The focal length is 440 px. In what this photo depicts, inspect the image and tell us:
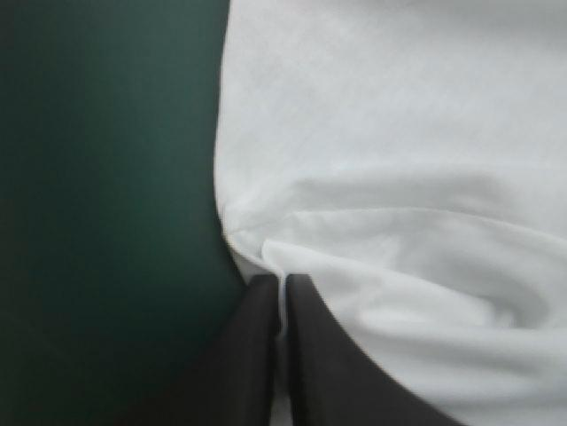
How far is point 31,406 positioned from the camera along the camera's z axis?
0.111m

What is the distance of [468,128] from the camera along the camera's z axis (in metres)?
0.141

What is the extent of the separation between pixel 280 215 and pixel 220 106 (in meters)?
0.038

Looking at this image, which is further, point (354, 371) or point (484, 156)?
point (484, 156)

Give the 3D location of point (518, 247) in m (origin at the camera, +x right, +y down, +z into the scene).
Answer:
(0.071, 0.017, 0.131)

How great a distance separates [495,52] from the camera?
148mm

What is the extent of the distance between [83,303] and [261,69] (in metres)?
0.085

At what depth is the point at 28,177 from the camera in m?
0.120

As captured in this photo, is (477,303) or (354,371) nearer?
(354,371)

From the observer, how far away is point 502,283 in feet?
0.428

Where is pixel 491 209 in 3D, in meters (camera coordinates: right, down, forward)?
(0.064, 0.005, 0.135)

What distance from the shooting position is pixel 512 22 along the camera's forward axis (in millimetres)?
149

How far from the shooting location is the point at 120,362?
4.53 inches

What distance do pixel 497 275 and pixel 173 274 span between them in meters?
0.094

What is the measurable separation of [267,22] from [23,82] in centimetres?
7.4

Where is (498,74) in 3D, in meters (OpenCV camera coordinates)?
(0.073, -0.039, 0.147)

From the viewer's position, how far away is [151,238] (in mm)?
122

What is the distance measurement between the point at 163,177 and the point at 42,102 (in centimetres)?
3.9

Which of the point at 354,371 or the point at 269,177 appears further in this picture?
the point at 269,177

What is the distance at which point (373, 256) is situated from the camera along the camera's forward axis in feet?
0.432

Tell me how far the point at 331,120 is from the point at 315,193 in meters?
0.025
